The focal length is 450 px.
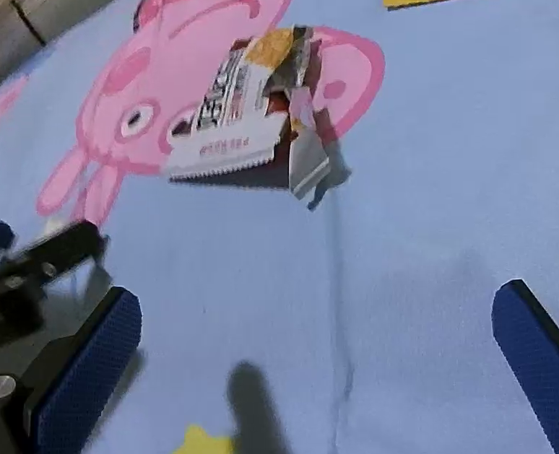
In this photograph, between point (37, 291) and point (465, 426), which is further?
point (37, 291)

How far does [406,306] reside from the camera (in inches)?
4.91

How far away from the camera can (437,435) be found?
0.102 metres

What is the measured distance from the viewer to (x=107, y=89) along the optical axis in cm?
29.9

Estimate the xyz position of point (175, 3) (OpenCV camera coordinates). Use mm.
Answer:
(-92, -187, 335)

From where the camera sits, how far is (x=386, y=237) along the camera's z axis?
0.138 m

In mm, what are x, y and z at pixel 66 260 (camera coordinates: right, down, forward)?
(-93, 17, 178)

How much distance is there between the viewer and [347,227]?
0.147m

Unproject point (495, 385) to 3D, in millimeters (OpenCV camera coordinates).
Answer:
(55, 43, 101)

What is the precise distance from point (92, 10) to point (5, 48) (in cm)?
18.6

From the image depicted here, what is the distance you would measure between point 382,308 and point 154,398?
0.088 meters

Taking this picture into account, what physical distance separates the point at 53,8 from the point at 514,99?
0.805m

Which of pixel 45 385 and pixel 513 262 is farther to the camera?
pixel 513 262

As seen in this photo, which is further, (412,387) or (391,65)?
(391,65)

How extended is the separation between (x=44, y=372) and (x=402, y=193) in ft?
0.386

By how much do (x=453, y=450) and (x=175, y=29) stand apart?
31.3 cm

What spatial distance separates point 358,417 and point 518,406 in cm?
4.4

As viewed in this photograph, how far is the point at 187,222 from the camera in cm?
18.5

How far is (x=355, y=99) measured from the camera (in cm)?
17.5

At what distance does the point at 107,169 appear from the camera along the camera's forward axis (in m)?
0.237

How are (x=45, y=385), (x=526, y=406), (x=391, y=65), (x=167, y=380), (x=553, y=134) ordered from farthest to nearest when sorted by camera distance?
(x=391, y=65), (x=167, y=380), (x=553, y=134), (x=526, y=406), (x=45, y=385)

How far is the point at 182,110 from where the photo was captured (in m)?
0.231

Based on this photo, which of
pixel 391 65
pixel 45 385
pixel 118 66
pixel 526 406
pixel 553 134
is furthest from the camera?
pixel 118 66
